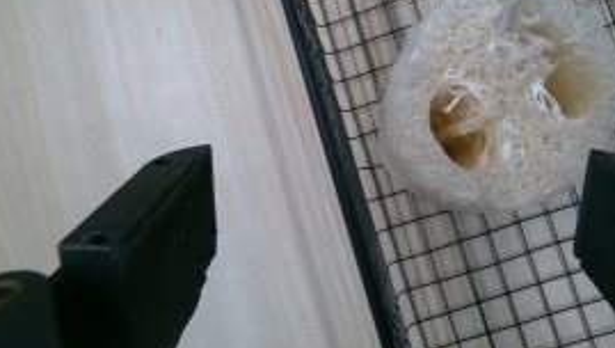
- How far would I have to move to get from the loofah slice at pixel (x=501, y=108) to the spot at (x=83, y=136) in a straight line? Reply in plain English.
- The distance from the loofah slice at pixel (x=501, y=108) to the spot at (x=83, y=136) is 0.186 meters.
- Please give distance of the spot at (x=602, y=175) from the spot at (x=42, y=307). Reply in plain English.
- Straight-line distance, the spot at (x=602, y=175) to the spot at (x=42, y=307): 0.087 meters.
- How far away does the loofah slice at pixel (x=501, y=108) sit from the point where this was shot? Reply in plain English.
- From where the picture was taken, the loofah slice at pixel (x=501, y=108) is about 0.127 meters away.
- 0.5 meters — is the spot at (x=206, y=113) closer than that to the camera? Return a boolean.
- True
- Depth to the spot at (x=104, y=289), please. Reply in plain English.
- The range from the camera to the spot at (x=104, y=289) is 0.066 meters.
